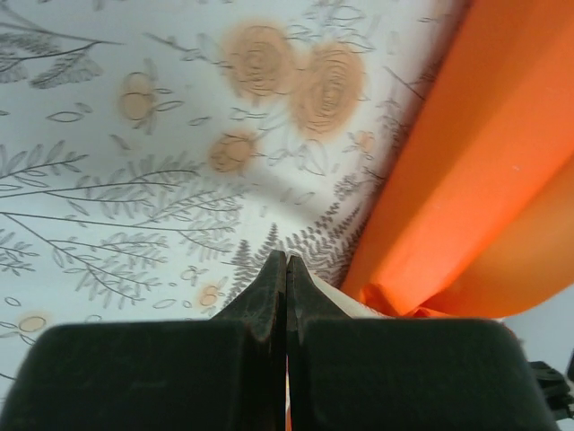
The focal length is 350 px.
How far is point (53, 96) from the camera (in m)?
0.108
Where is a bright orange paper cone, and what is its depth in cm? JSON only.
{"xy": [491, 139], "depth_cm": 18.1}
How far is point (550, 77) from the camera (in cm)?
16.6
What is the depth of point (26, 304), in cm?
13.6
